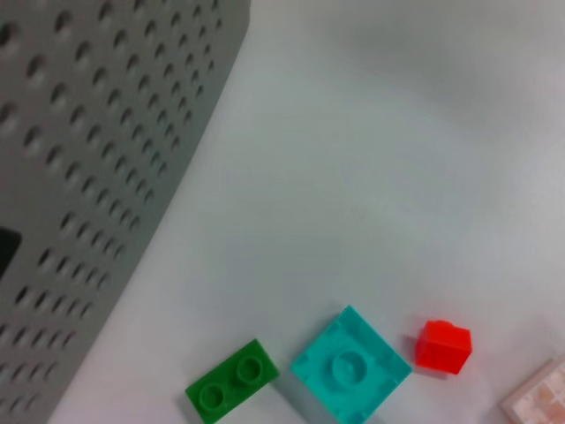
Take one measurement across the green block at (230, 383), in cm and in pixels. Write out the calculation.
True span: about 3.1 cm
Edge pixels: (196, 409), (267, 356)
Apparent span = sqrt((267 - 196)^2 + (409 - 356)^2) = 89 px
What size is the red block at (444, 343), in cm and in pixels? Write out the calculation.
True span: about 1.7 cm
Edge pixels: (438, 370), (450, 323)
Apparent span = sqrt((450 - 438)^2 + (370 - 323)^2) = 49 px
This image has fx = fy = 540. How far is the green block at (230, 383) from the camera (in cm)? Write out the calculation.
Depth = focal length * true span / apparent span = 540 * 3.1 / 89 = 18.8 cm
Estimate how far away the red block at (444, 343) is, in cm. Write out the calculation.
Depth = focal length * true span / apparent span = 540 * 1.7 / 49 = 18.7 cm
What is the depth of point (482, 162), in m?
0.218
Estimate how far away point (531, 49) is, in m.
0.229
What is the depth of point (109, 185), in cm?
14.7
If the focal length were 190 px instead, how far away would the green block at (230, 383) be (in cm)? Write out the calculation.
Depth = focal length * true span / apparent span = 190 * 3.1 / 89 = 6.6 cm
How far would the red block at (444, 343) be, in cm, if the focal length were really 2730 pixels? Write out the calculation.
Depth = focal length * true span / apparent span = 2730 * 1.7 / 49 = 94.7 cm
